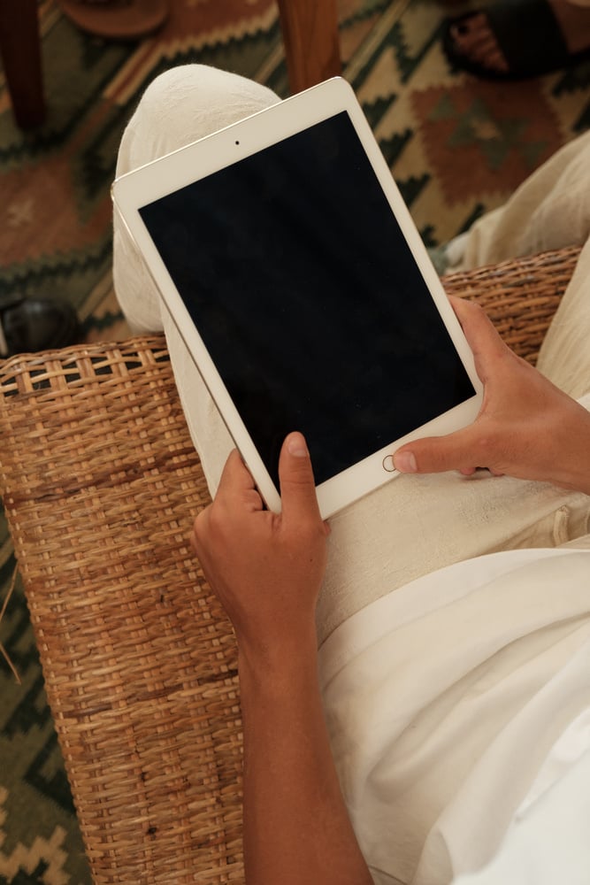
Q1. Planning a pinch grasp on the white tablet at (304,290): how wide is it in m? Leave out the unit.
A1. 0.161

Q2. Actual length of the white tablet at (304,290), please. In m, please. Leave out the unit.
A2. 0.240

